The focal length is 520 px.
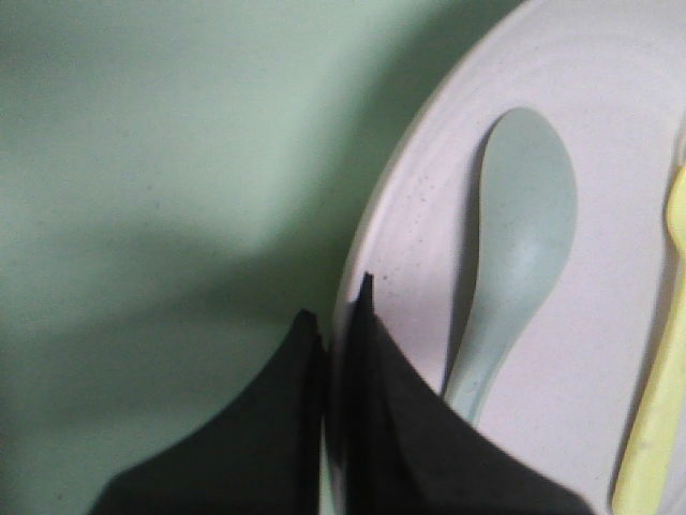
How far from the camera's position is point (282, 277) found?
143 mm

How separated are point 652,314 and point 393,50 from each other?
139 millimetres

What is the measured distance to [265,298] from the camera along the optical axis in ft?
0.461

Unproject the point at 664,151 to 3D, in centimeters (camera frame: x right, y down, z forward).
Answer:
(11.4, -2.9, 18.8)

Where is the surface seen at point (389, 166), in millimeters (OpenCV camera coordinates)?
(10, -15, 117)

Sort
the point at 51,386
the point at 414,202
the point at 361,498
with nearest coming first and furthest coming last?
the point at 361,498 → the point at 51,386 → the point at 414,202

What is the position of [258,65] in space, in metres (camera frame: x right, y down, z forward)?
(-0.023, -0.044, 0.140)

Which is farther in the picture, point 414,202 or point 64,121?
point 414,202

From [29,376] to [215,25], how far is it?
9.2 cm

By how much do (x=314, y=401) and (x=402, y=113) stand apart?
99 millimetres

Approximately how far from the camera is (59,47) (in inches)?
4.56

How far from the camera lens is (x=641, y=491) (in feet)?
0.672

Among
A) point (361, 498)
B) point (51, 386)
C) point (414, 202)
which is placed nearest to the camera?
point (361, 498)

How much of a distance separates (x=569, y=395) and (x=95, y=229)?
16.1 centimetres

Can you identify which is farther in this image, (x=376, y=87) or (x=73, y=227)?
(x=376, y=87)

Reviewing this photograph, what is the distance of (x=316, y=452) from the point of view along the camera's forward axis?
9.3 centimetres

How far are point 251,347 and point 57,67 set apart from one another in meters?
0.080

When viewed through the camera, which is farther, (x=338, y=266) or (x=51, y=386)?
(x=338, y=266)

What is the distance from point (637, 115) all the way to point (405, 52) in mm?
81

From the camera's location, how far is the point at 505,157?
0.498 ft

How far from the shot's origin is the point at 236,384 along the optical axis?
136mm

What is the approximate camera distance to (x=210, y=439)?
0.068 meters

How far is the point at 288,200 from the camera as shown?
0.144 m
